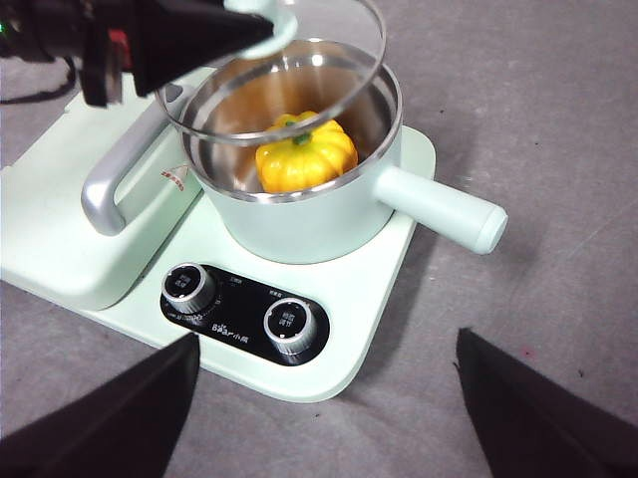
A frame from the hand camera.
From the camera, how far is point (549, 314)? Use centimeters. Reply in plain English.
Maybe 35.3 centimetres.

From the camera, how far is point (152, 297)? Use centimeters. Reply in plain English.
Maybe 34.4 centimetres.

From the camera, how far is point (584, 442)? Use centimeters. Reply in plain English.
Maybe 7.0 centimetres.

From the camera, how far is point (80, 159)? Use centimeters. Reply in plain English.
Maybe 39.7 centimetres.

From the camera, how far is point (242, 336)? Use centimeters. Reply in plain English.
Maybe 31.6 centimetres.

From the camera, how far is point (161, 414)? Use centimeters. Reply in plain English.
Maybe 9.9 centimetres.

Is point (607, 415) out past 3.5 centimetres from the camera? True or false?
True

